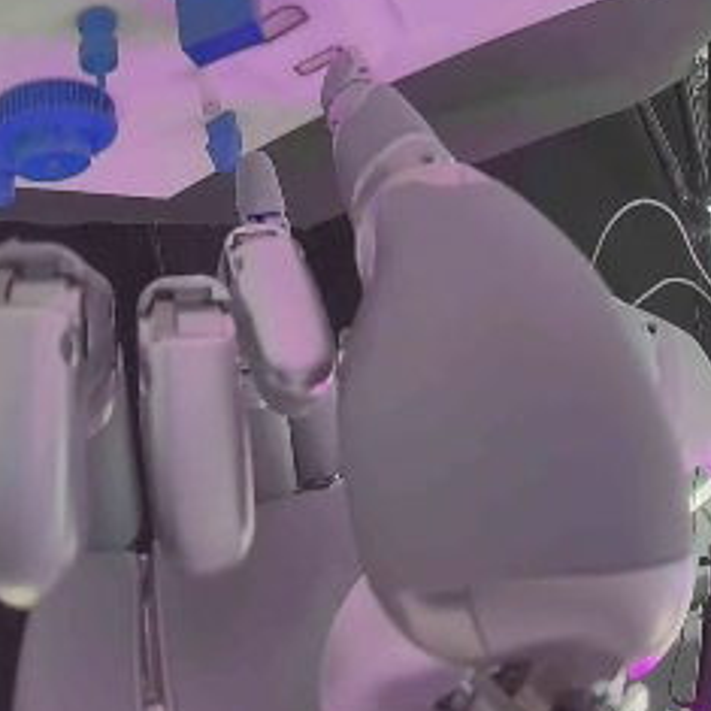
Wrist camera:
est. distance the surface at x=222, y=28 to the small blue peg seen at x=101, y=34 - 2.2 in
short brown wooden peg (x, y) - No short brown wooden peg in view
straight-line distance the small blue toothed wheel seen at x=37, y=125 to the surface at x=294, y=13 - 4.5 in
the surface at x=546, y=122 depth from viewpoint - 17.0 in
